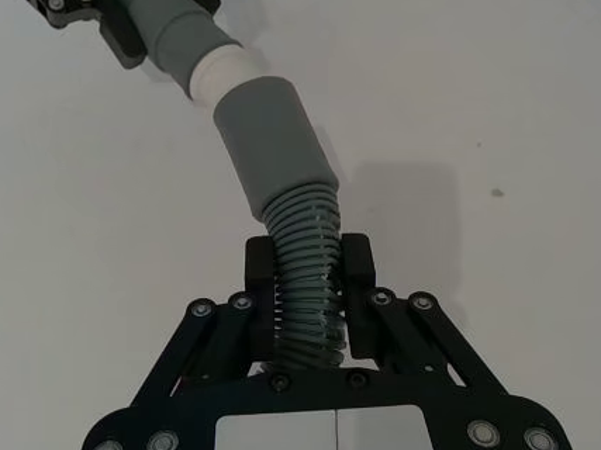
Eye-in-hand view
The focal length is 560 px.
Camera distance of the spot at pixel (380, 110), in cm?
About 24.6 cm.
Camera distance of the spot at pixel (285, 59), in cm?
About 26.2 cm.
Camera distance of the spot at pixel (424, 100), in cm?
About 24.8 cm.
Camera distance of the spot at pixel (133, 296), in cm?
About 21.1 cm.
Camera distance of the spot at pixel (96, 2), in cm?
About 16.9 cm.
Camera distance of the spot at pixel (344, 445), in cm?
About 10.2 cm.
